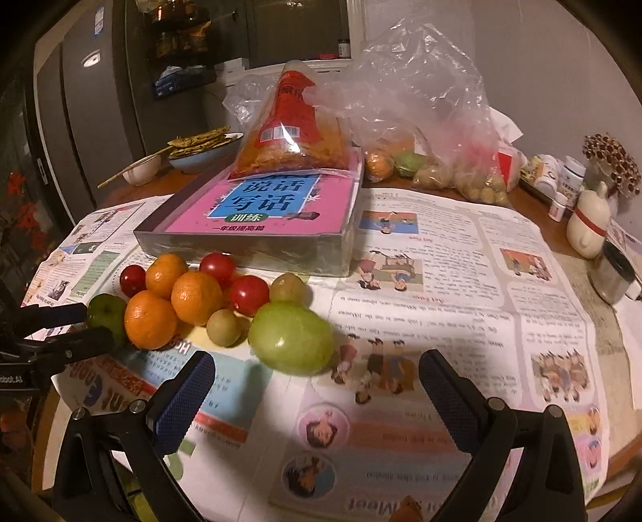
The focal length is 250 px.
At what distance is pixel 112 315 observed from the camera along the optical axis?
0.418ft

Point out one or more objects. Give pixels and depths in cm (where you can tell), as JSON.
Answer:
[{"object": "red snack bag", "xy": [292, 133], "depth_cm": 30.5}, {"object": "metal cup", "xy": [612, 273]}, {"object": "light green fruit", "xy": [290, 337], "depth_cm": 11.8}]

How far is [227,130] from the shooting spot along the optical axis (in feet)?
1.537

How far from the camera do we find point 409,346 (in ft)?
0.479

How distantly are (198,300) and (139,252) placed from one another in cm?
18.1

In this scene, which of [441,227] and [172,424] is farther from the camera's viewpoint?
[441,227]

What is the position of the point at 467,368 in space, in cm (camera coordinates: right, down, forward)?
(9.5, 5.6, 12.9)

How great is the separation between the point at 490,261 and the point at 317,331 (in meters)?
0.190

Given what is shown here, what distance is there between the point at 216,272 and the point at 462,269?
20.5cm

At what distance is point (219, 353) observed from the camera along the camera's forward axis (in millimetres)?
150

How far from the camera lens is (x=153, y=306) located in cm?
13.8

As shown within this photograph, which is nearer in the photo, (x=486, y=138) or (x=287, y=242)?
(x=287, y=242)

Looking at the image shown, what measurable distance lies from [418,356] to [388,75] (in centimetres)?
33.7

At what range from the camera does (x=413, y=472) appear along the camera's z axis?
3.57 inches

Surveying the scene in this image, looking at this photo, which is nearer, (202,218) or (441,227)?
(441,227)

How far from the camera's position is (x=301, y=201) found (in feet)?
0.885

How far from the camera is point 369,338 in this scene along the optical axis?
153mm

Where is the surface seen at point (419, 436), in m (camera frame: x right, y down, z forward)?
(0.054, 0.083, 0.105)
